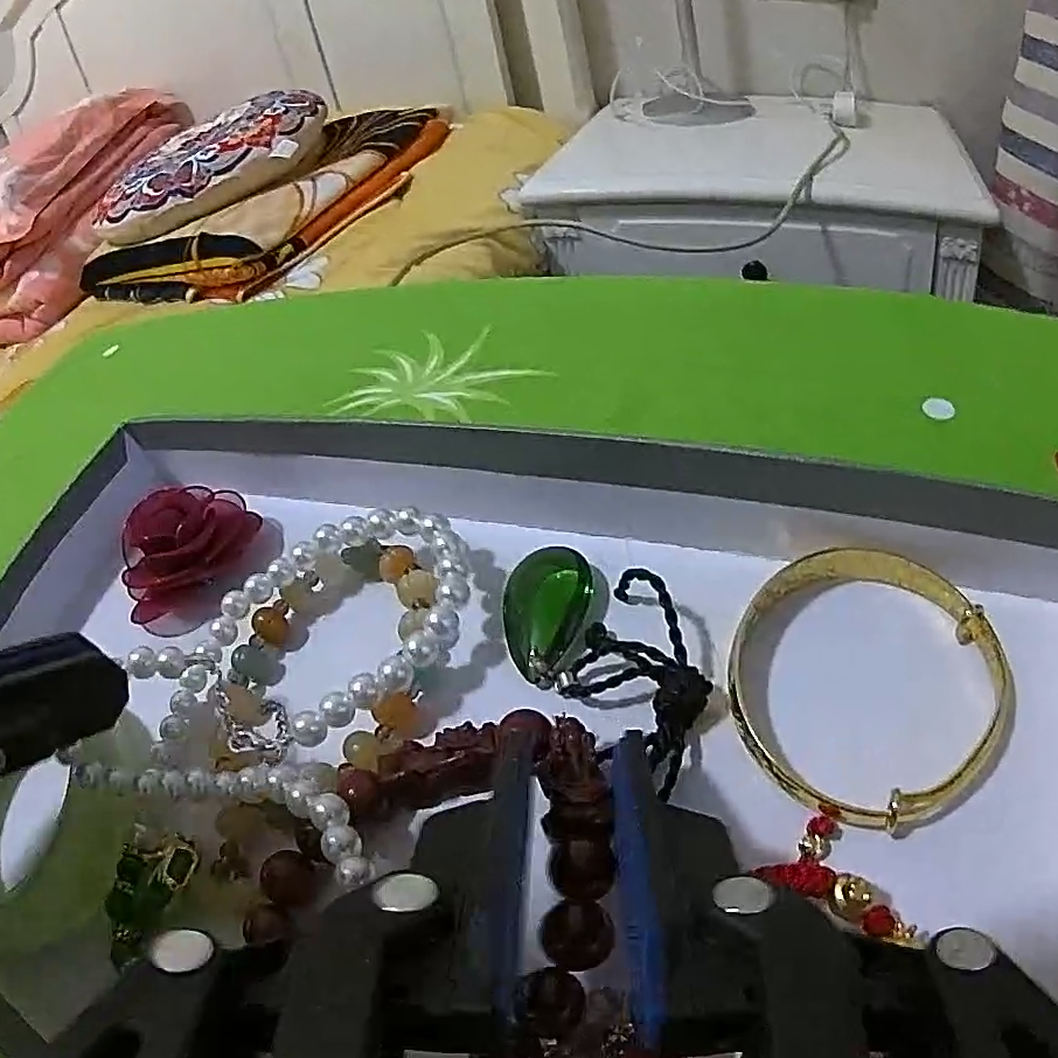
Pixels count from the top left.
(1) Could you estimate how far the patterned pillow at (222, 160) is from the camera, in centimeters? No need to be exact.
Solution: 72 centimeters.
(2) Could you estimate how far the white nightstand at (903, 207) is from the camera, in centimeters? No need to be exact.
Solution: 60 centimeters.
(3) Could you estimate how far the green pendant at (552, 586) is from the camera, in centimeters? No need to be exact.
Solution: 16 centimeters.
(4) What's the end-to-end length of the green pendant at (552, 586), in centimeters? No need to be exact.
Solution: Estimated 3 centimeters.
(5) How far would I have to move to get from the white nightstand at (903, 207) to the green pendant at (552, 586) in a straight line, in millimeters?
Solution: About 670 millimeters, straight-line.
